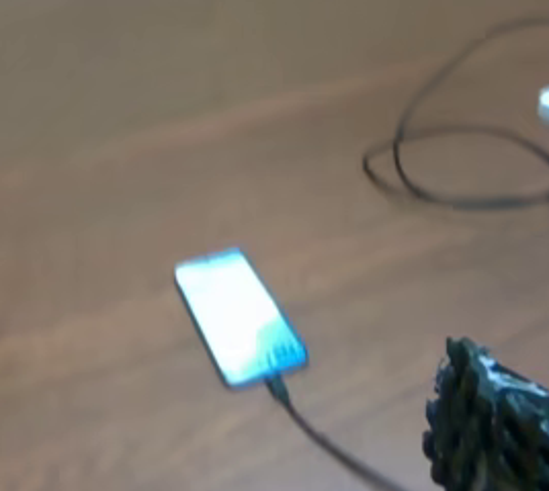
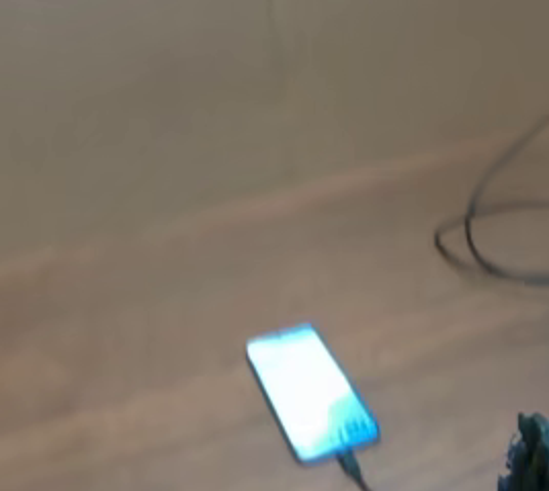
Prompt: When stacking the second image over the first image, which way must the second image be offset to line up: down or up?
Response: up

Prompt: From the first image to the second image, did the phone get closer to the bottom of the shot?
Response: yes

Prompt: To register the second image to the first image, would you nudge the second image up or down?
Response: up

